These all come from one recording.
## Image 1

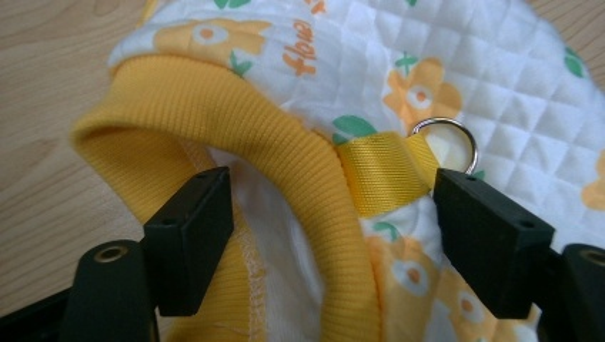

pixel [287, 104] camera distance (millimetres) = 80
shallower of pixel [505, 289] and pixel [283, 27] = pixel [505, 289]
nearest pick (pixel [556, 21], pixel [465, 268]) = pixel [465, 268]
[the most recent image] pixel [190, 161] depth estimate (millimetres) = 90
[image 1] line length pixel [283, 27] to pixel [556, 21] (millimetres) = 139
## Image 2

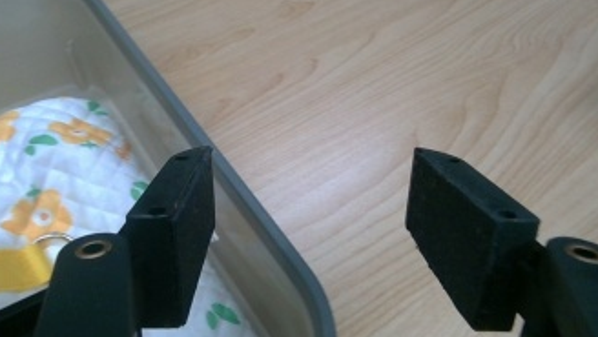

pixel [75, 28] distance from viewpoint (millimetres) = 228
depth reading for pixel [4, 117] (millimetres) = 199
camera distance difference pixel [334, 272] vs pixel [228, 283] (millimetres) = 31
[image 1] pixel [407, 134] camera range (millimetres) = 111
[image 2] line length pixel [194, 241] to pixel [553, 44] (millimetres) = 391
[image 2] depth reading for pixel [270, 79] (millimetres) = 298
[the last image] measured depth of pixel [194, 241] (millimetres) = 81
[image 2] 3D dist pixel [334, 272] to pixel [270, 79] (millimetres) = 152
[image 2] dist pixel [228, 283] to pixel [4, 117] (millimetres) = 148
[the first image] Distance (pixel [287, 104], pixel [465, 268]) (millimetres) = 60
